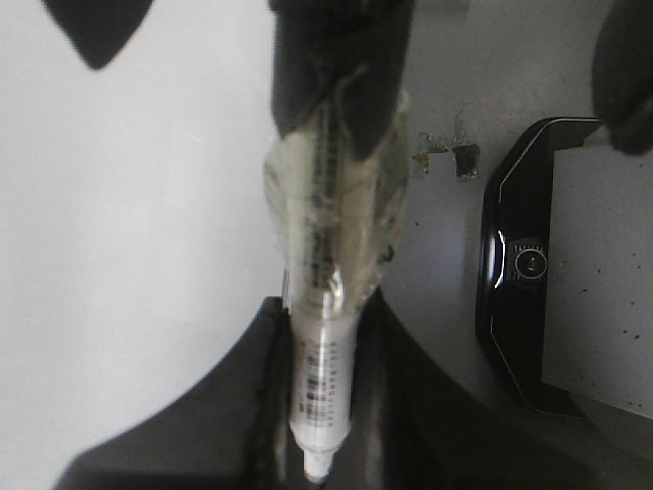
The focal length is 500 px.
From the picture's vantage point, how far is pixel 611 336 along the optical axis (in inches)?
24.96

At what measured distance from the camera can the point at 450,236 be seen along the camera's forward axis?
1.04 m

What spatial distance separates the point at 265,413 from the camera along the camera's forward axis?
73 millimetres

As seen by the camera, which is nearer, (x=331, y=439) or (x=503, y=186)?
(x=331, y=439)

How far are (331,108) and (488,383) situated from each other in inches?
41.21

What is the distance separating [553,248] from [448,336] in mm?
321

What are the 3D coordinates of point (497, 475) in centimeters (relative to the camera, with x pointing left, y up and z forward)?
(-2.0, -3.0, 5.9)

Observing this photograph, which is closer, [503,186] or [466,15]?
[503,186]

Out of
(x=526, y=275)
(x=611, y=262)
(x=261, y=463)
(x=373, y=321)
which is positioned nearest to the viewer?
(x=261, y=463)

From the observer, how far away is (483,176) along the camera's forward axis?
3.380 ft

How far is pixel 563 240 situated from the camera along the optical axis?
30.38 inches

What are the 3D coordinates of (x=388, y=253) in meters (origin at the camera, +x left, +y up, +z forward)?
(-0.012, -0.006, 0.099)

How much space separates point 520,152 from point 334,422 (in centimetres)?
89.8

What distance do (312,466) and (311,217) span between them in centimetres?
6.6

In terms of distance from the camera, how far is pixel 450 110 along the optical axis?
1.05 meters

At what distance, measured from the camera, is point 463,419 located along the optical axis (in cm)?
7.4

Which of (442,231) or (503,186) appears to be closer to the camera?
(503,186)

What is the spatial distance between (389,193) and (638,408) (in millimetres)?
634

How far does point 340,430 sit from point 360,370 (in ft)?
0.05

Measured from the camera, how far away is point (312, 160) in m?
0.08

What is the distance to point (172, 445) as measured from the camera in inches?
2.45

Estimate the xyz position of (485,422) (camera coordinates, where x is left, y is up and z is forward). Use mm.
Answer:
(-23, -29, 73)

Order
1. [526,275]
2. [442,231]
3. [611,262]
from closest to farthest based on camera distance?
[611,262]
[526,275]
[442,231]
